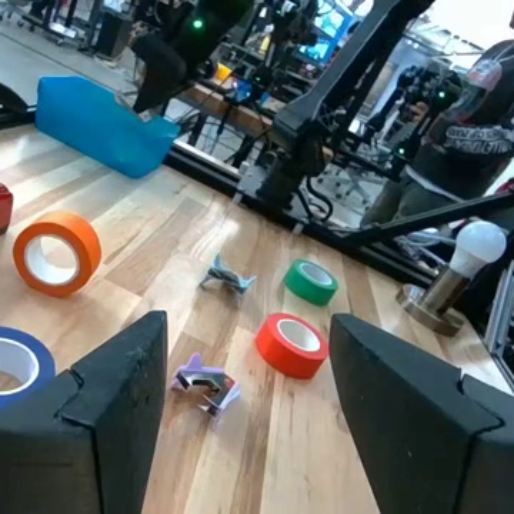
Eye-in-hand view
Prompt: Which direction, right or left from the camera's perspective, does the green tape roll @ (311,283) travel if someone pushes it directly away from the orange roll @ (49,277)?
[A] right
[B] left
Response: A

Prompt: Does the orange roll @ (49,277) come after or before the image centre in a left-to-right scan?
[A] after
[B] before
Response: B

